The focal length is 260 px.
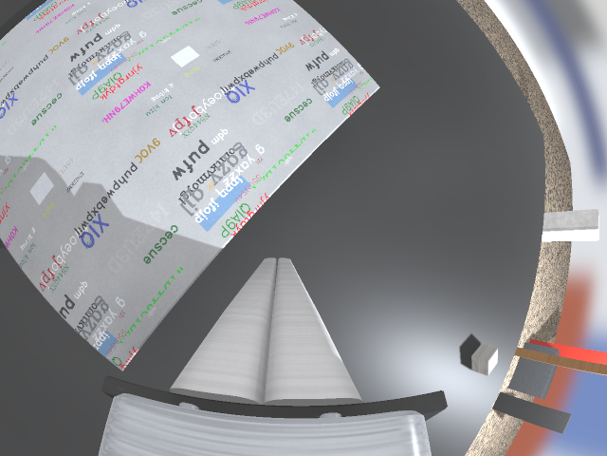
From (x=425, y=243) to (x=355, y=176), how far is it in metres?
0.09

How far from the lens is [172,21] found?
85 mm

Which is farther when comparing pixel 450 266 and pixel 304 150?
pixel 450 266

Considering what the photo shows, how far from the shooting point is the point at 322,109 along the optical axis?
0.11 meters

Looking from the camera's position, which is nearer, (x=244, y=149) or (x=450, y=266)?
(x=244, y=149)

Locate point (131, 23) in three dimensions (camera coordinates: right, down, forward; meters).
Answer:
(-0.079, -0.093, 0.077)

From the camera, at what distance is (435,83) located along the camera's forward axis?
22.8cm

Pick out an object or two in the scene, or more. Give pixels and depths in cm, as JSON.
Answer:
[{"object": "block", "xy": [485, 359], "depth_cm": 22.2}, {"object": "box", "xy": [154, 144], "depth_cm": 8.4}]

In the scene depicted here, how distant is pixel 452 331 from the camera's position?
221mm

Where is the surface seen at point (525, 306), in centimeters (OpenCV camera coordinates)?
(37.2, 13.1, 31.9)

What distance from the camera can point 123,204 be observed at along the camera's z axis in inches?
3.13

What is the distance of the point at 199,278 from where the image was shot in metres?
0.13

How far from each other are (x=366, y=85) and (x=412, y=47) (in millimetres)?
167

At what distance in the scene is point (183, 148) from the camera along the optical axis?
0.09m

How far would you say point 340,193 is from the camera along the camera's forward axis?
0.561 feet

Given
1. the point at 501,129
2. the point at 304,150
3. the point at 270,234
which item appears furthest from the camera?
the point at 501,129

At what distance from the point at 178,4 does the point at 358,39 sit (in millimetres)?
159

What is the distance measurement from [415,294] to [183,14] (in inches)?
9.47
